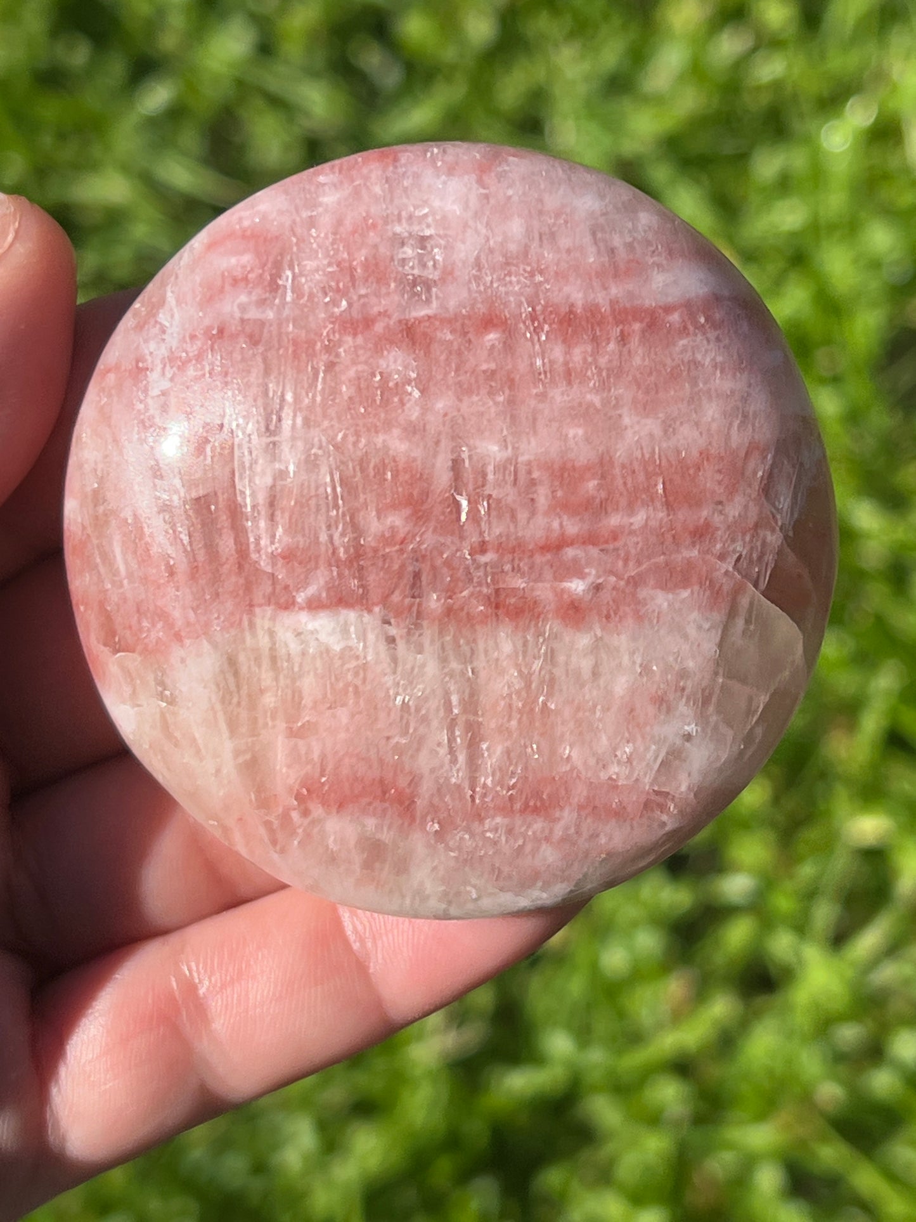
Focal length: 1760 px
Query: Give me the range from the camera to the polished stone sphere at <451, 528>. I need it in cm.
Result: 15.5 cm
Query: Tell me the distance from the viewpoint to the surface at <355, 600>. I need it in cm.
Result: 15.5 cm
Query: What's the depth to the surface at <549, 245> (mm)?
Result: 159 mm
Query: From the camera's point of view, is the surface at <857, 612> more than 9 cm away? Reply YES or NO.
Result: YES
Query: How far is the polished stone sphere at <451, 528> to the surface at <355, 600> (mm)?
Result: 11 mm
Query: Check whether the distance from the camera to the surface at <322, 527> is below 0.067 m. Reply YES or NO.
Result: NO
